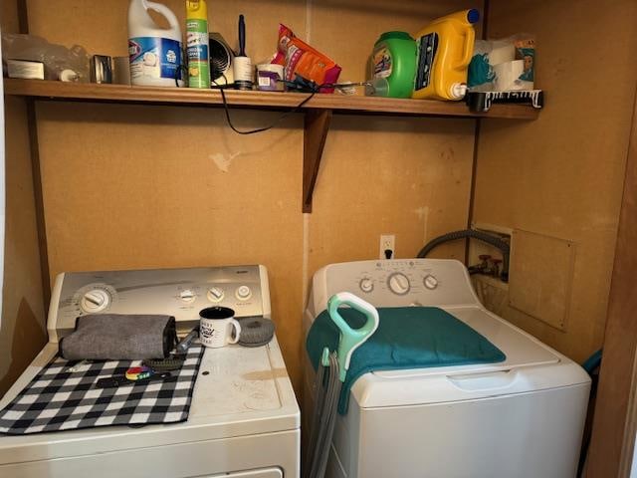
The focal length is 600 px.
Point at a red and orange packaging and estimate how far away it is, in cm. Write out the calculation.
Position in the image: (305, 61)
Opposite edges: (279, 42), (333, 83)
Size in the image = √((333 − 279)² + (83 − 42)²) = 68 px
True size ≈ 22.1 cm
Depth = focal length × true size / size in the image = 600 × 22.1 / 68 = 195.0 cm
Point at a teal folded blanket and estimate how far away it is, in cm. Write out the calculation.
Position in the image: (403, 343)
Opposite edges: (306, 345), (499, 349)
Size in the image = √((499 − 306)² + (349 − 345)²) = 193 px
True size ≈ 57.6 cm
Depth = focal length × true size / size in the image = 600 × 57.6 / 193 = 179.1 cm
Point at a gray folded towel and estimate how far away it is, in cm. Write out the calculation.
Position in the image: (119, 338)
Opposite edges: (60, 343), (176, 334)
Size in the image = √((176 − 60)² + (343 − 334)²) = 116 px
True size ≈ 33.8 cm
Depth = focal length × true size / size in the image = 600 × 33.8 / 116 = 174.8 cm
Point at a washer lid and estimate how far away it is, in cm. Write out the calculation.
Position in the image: (473, 377)
Opposite edges: (351, 391), (578, 365)
Size in the image = √((578 − 351)² + (391 − 365)²) = 228 px
True size ≈ 62.7 cm
Depth = focal length × true size / size in the image = 600 × 62.7 / 228 = 165.0 cm
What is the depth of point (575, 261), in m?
1.869
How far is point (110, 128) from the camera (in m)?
2.034
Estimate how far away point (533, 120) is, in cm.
204.2
